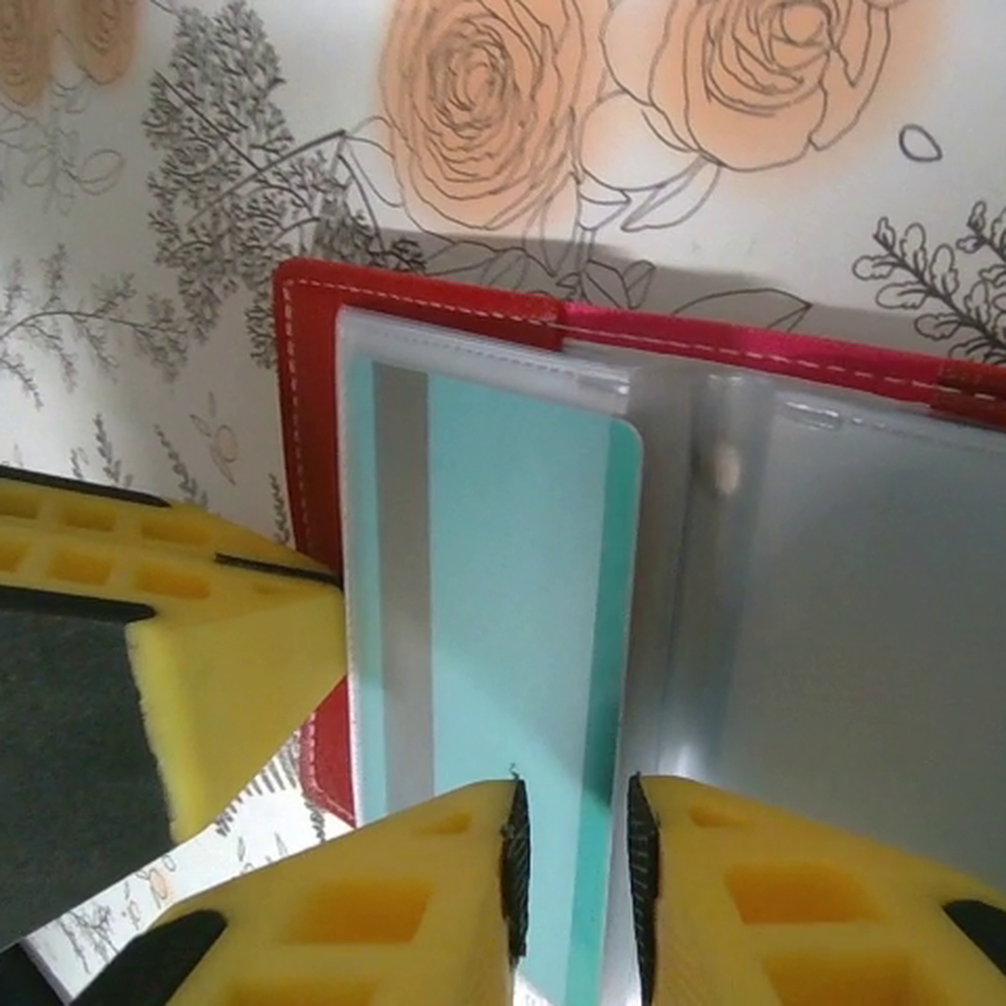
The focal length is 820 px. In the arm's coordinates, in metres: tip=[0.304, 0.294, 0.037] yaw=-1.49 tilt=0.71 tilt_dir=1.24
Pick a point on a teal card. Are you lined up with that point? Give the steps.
Teal card: at (525, 589)
Going straight down, the gripper lands at: (617, 786)
Error right in the image: about -0.013 m
Error up in the image: about 0.023 m
Image right, in the arm's axes = (cos(yaw), sin(yaw)) = (cos(-1.49), sin(-1.49)) = (0.081, -0.997)
Image up, in the arm's axes = (-sin(yaw), cos(yaw)) = (0.997, 0.081)
Move = error right * image right + error up * image up = -0.013 * (0.081, -0.997) + 0.023 * (0.997, 0.081) = (0.022, 0.015) m
Target = tip + move = (0.304, 0.294) + (0.022, 0.015) = (0.326, 0.309) m
Distance to move = sqrt(0.022^2 + 0.015^2) = 0.027 m
Lined up (within 0.02 m)? 0.027 >= 0.02, so no
